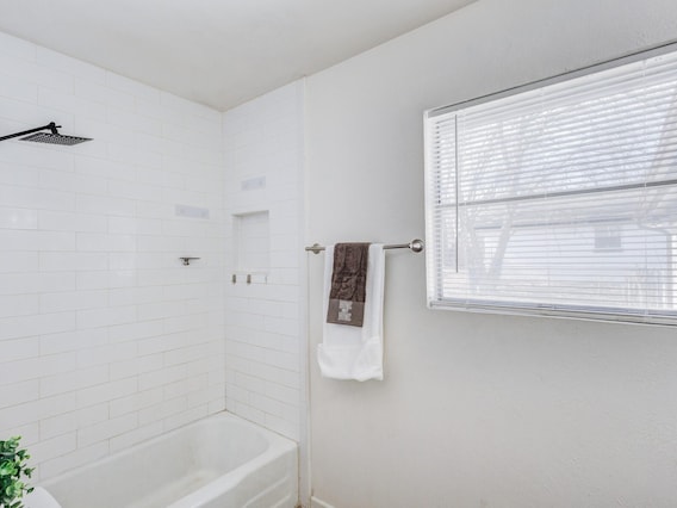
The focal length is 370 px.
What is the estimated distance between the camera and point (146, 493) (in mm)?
2206

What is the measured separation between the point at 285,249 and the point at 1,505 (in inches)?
65.5

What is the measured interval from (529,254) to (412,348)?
2.27 feet

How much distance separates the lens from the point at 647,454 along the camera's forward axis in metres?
1.31

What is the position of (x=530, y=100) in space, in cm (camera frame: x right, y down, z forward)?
(77, -61, 152)

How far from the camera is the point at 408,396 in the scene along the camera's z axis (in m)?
1.86

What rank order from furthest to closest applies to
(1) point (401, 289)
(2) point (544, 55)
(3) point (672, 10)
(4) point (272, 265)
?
1. (4) point (272, 265)
2. (1) point (401, 289)
3. (2) point (544, 55)
4. (3) point (672, 10)

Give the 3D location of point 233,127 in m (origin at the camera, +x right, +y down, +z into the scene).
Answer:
(-0.78, -0.93, 2.71)

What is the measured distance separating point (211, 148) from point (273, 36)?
1.08 metres

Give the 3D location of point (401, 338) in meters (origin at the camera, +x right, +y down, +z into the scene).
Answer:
(0.31, 0.42, 1.89)

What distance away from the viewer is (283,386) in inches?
93.4

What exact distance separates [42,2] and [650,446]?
9.62ft

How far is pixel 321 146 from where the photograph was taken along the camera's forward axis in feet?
7.25

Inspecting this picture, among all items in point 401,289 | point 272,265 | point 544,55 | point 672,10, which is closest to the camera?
point 672,10

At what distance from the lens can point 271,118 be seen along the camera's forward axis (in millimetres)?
2465

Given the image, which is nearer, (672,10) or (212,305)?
(672,10)

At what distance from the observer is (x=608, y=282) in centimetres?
136

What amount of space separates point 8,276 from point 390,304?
1.89m

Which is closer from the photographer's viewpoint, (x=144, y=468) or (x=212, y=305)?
(x=144, y=468)

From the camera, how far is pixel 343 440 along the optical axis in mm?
2103

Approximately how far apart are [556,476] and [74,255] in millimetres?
2498

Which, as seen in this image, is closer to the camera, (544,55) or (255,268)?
(544,55)

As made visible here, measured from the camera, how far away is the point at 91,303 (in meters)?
2.06
